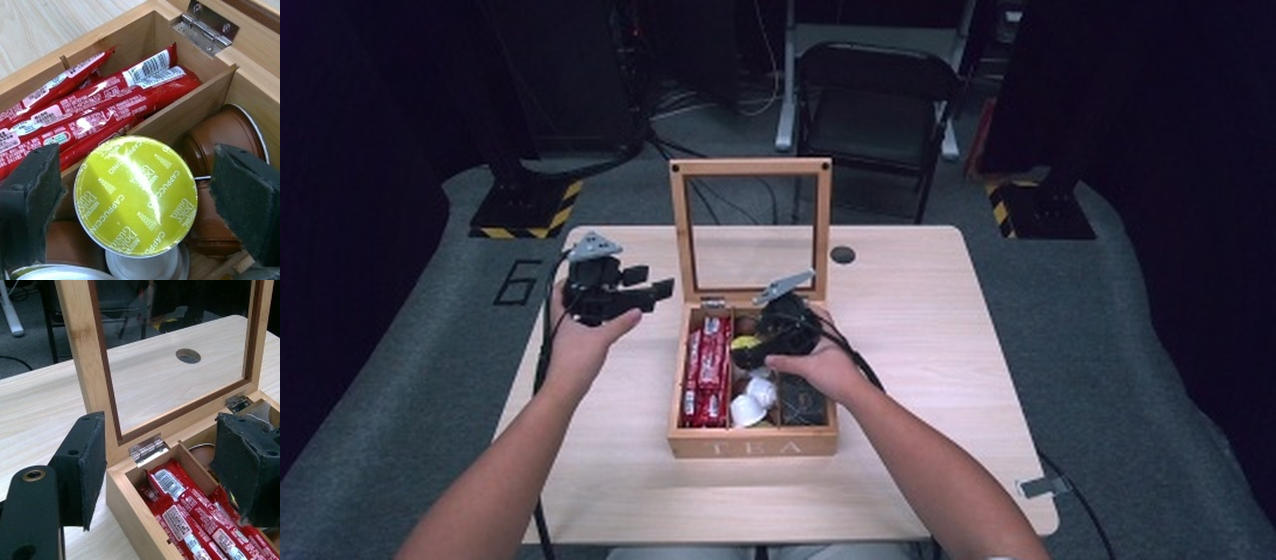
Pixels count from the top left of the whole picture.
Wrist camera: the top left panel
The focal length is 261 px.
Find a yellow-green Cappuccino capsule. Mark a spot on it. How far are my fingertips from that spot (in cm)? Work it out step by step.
Where the fingertips would meet: pixel (133, 158), depth: about 11.2 cm
Yellow-green Cappuccino capsule: pixel (135, 194), depth: about 11.0 cm
Ahead = object depth - fingertip depth = 11.0 - 11.2 = -0.2 cm
Right of the fingertips: about 0.1 cm
Down from the fingertips: about 1.5 cm
Total distance = sqrt(ahead^2 + right^2 + down^2) = sqrt((-0.2)^2 + 0.1^2 + 1.5^2) = 1.5 cm
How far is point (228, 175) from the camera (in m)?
0.081
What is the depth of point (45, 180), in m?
0.077
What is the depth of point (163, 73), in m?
0.160
